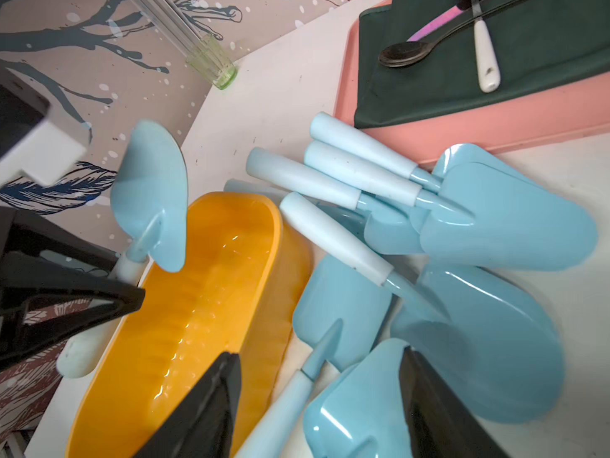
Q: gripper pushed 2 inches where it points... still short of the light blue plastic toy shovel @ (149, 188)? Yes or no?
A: yes
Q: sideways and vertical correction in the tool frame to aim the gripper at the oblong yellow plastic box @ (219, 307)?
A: The alignment correction needed for the oblong yellow plastic box @ (219, 307) in the tool frame is 4.2 inches to the left and 5.5 inches down.
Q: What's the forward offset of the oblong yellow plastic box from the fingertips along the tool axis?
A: Still 6.3 inches.
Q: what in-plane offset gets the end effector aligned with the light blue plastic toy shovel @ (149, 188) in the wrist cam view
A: Slide 4.5 inches to the left and 0.5 inches up.
